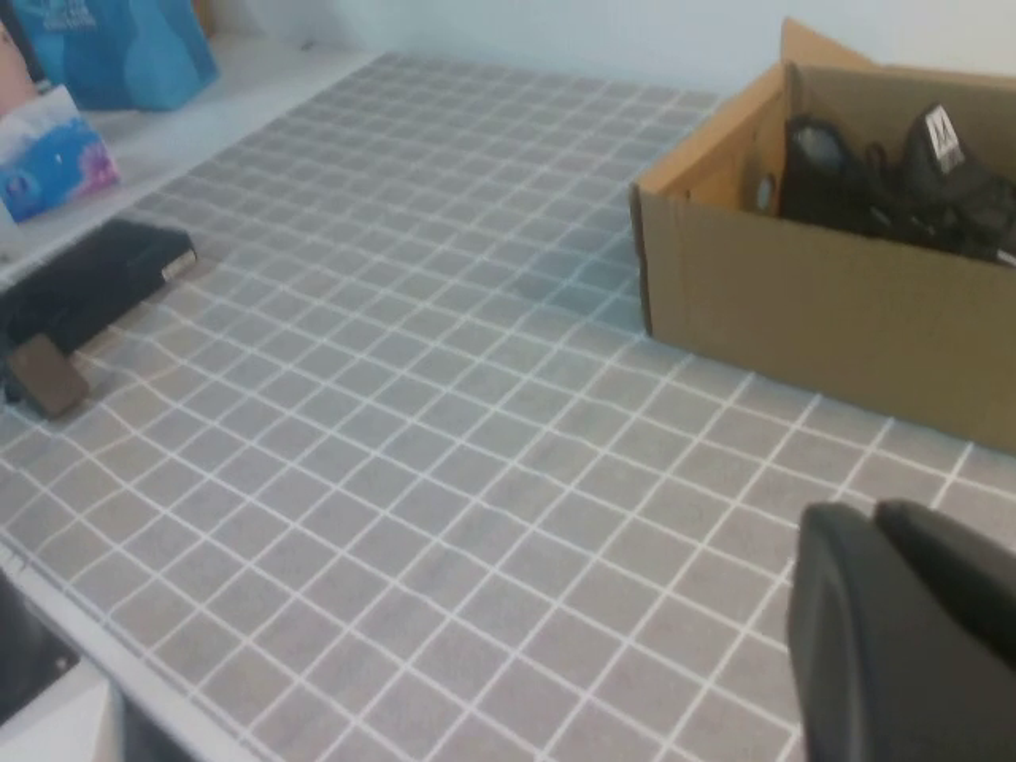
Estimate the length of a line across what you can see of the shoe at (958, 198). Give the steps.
True size ≈ 5.1 cm
Edge pixels: (933, 222), (989, 170)
Apparent size = √((989 − 933)² + (222 − 170)²) = 76 px
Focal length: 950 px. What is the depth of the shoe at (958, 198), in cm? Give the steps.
Distance from the camera = focal length × true size ÷ apparent size = 950 × 5.1 ÷ 76 = 63.8 cm
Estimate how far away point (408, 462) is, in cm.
66.3
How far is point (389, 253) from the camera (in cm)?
89.1
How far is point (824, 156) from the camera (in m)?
0.695
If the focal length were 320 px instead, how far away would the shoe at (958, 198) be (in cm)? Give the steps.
Distance from the camera = focal length × true size ÷ apparent size = 320 × 5.1 ÷ 76 = 21.5 cm
